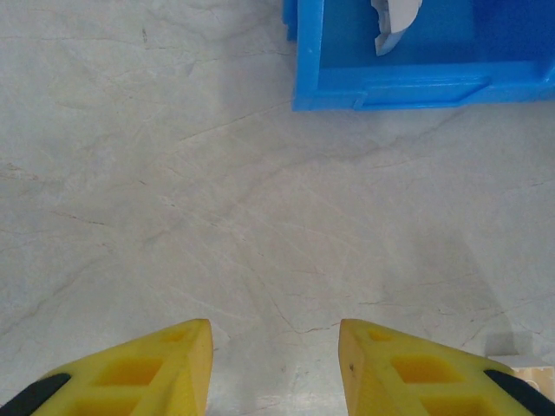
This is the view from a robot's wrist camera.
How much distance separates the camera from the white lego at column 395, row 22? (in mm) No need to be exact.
216 mm
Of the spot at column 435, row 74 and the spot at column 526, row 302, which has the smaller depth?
the spot at column 435, row 74
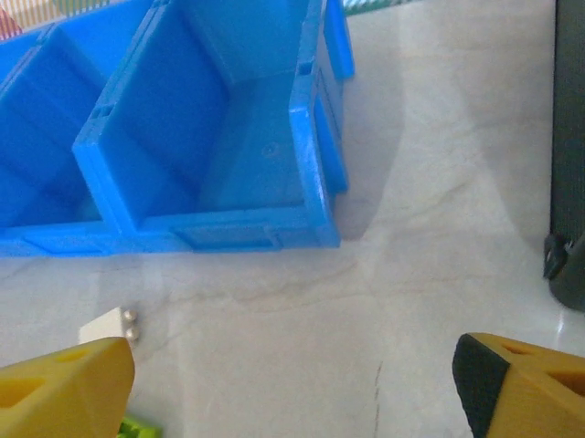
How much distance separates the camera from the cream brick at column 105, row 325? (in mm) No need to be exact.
274 mm
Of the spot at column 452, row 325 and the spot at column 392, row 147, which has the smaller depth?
the spot at column 452, row 325
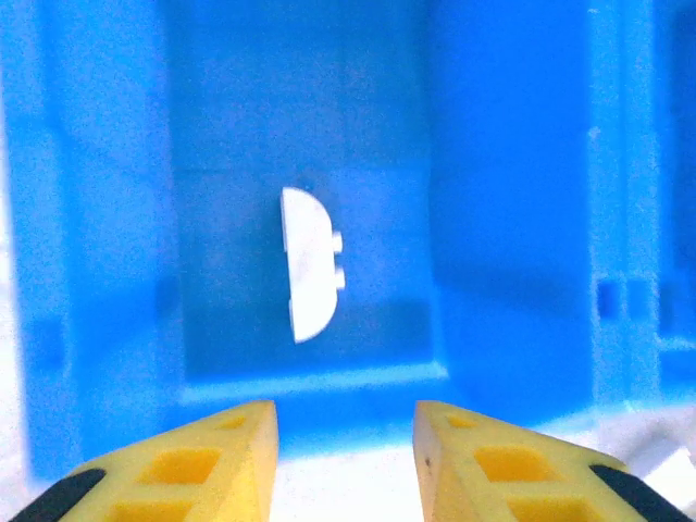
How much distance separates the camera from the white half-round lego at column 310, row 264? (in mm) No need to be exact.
179 mm
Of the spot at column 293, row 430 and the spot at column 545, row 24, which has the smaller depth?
the spot at column 545, row 24
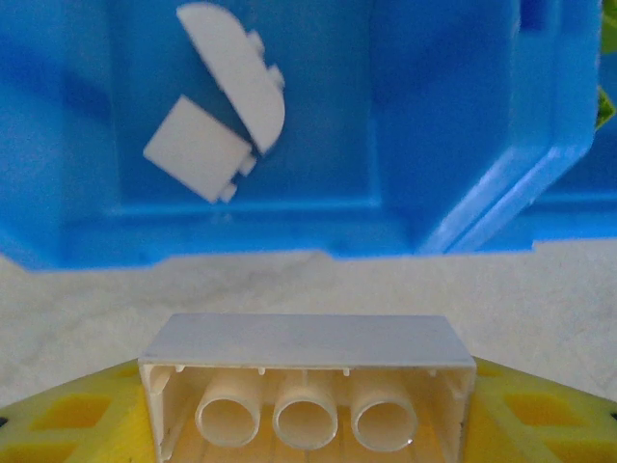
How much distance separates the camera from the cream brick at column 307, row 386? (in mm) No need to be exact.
77 mm
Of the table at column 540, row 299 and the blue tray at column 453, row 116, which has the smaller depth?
the blue tray
